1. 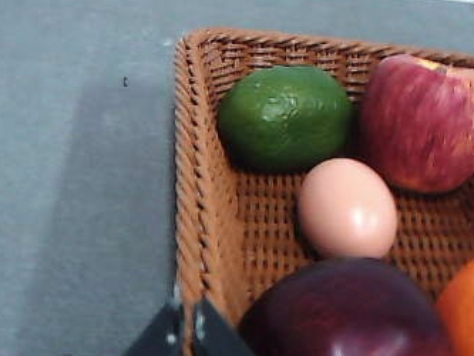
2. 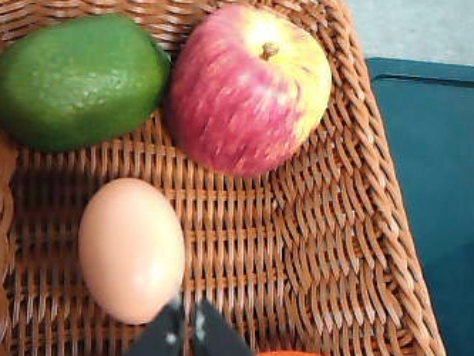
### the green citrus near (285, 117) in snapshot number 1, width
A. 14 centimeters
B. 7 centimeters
B

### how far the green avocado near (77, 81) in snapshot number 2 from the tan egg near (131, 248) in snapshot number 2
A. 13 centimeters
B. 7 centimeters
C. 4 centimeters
B

